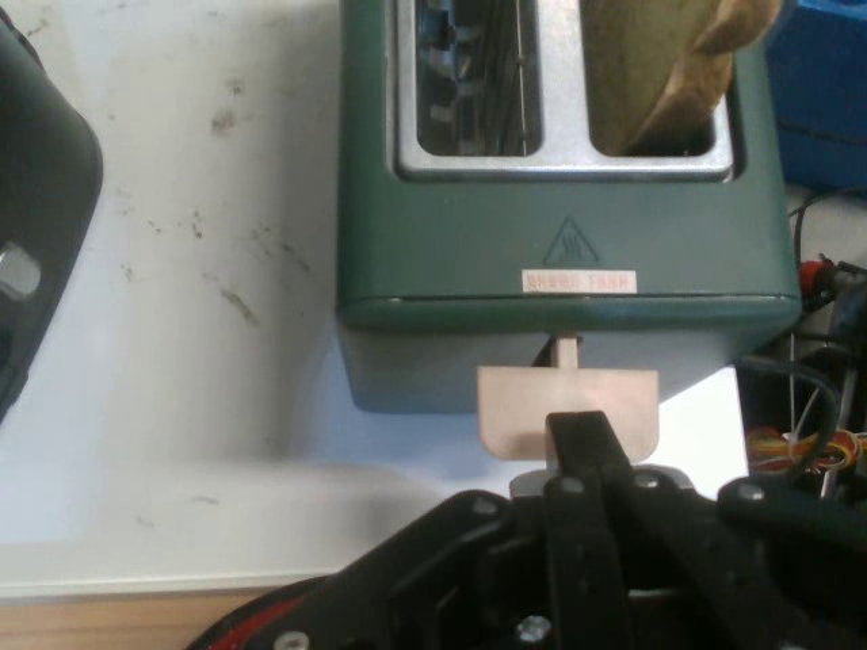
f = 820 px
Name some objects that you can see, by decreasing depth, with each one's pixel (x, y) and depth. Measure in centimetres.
blue plastic box: [817, 60]; 78.4 cm
bread slice: [659, 71]; 22.8 cm
green toaster: [482, 221]; 21.9 cm

